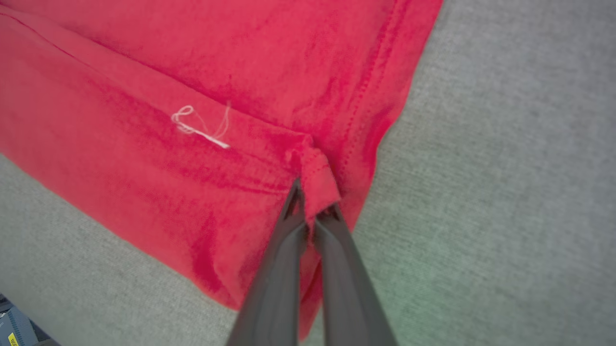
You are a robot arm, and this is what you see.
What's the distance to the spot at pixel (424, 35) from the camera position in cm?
9.1
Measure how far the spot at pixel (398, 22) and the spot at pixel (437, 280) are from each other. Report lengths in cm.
10.3
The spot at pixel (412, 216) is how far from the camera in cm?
9.2
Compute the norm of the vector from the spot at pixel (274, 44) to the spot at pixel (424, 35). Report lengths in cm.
6.1
